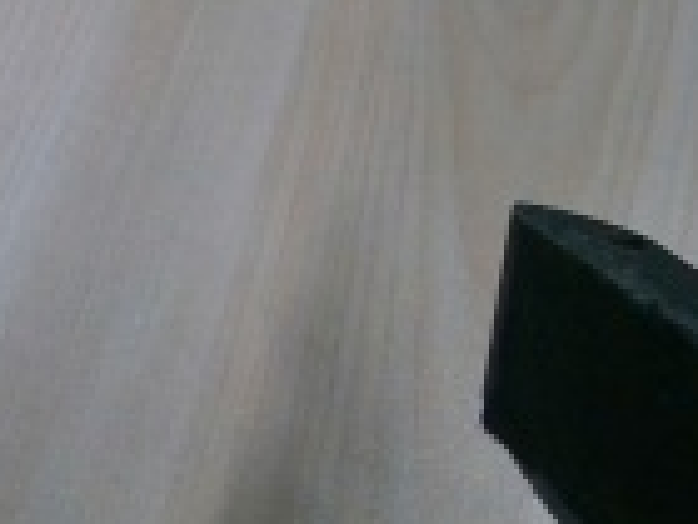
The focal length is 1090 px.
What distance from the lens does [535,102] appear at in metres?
0.185

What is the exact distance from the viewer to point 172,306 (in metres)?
0.159

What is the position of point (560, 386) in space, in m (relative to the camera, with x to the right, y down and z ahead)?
(0.017, 0.010, 0.100)

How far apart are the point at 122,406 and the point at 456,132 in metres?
0.070

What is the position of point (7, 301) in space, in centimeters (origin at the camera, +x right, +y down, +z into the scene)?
(-5.1, 0.6, 15.6)

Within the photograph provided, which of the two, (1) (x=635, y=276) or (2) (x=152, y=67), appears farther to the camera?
(2) (x=152, y=67)

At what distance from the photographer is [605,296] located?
9.3 centimetres

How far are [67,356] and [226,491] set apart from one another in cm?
3.0

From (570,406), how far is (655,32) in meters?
0.114

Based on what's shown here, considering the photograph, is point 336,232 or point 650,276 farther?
point 336,232

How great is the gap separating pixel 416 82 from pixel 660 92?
3.8cm

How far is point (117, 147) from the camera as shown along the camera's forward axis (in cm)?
17.1

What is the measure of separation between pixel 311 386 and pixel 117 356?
28 mm

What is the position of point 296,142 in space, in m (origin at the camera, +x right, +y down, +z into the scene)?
(-0.009, -0.019, 0.176)

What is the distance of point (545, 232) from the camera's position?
10.1cm

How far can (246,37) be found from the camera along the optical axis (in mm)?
184

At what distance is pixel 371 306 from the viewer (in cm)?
16.4

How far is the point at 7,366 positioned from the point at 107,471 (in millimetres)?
21

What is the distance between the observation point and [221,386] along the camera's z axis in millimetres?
155

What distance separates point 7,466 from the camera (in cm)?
14.4
